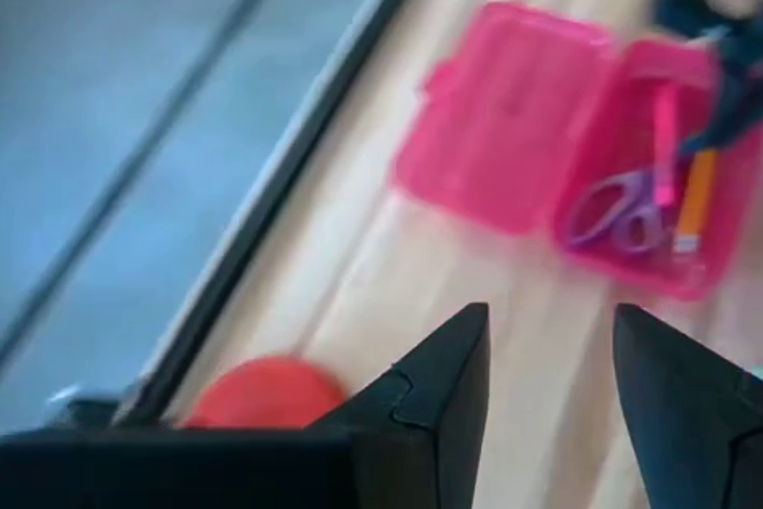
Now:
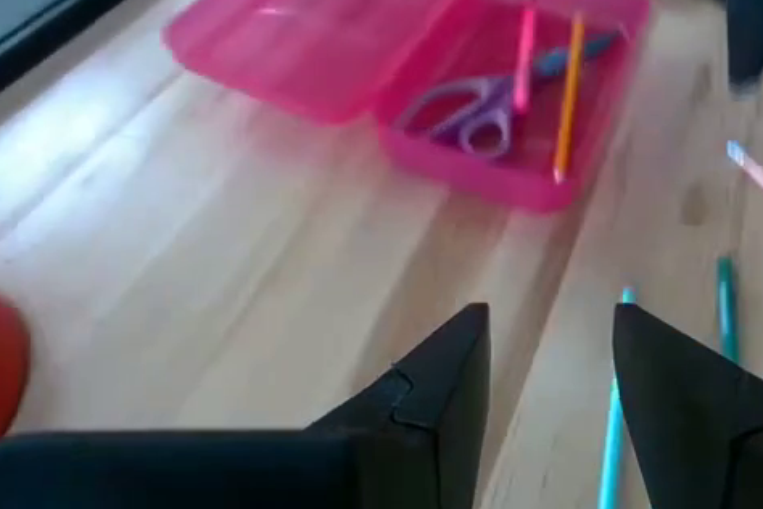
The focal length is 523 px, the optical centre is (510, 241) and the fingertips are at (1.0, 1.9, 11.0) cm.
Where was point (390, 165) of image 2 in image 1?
[563, 262]
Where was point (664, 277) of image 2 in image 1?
out of view
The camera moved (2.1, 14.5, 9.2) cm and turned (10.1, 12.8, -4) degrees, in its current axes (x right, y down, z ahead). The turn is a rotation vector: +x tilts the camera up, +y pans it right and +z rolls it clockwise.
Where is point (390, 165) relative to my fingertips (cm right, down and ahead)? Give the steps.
Match in image 1: (563, 262)
Lens distortion: small
With the camera's turn undone = (563, 262) rotated by (-10.1, -12.8, 4) degrees = (440, 356)
Parallax in y = 356 - 165 = 191 px
Pixels from centre = 356 - 241 = 115 px
Depth = (focal length * move down - pixels from centre * move ahead) / parallax = (523 * 14.5 - 115 * 9.2) / 191 = (7583.5 - 1058) / 191 = 6525.5 / 191 = 34.2 cm
Right of the camera = (x - centre x) * depth / focal length = (390 - 510) * 34.2 / 523 = -7.8 cm
Down from the camera = (y - centre y) * depth / focal length = (165 - 241) * 34.2 / 523 = -5.0 cm
Offset = (right, down, depth) - fingertips = (-7.8, -5.0, 34.2) - (1.0, 1.9, 11.0) = (-8.8, -6.9, 23.2) cm
Between the fingers? no
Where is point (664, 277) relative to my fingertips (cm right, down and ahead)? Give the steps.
Match in image 1: out of view, so can't triangulate
Depth ≈ 31.1 cm
Right of the camera = (x - centre x) * depth / focal length = (664 - 510) * 31.1 / 523 = 9.2 cm
Down from the camera = (y - centre y) * depth / focal length = (277 - 241) * 31.1 / 523 = 2.1 cm
Offset = (right, down, depth) - fingertips = (9.2, 2.1, 31.1) - (1.0, 1.9, 11.0) = (8.2, 0.2, 20.1) cm
Between the fingers? no
